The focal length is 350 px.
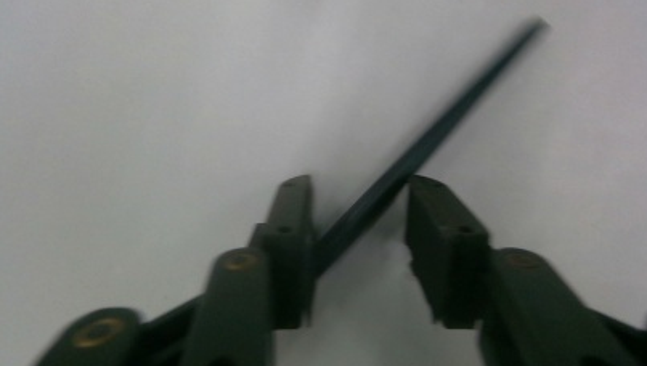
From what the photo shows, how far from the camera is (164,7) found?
4.30 inches

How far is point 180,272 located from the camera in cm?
10.7

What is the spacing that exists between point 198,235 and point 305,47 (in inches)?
2.67

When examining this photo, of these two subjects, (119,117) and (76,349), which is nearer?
(76,349)

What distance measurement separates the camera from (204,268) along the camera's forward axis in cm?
10.7

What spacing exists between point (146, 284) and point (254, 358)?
74 mm

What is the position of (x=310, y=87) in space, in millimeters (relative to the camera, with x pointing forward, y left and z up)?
(110, 4, 30)

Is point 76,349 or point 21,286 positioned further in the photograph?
point 21,286

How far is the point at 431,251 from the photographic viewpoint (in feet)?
0.25

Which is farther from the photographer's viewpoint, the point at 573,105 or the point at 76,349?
the point at 573,105

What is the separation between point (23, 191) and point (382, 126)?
0.371 feet

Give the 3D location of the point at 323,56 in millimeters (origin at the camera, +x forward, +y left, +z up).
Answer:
(110, 0, 40)

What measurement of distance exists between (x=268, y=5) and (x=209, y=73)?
2.9 centimetres

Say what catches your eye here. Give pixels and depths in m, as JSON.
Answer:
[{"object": "slim dark stick", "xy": [421, 154], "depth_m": 0.109}]

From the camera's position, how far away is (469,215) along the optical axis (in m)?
0.07

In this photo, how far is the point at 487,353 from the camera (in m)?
0.07

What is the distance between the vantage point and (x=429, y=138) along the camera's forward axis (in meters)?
0.11

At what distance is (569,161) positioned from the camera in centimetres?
11.1
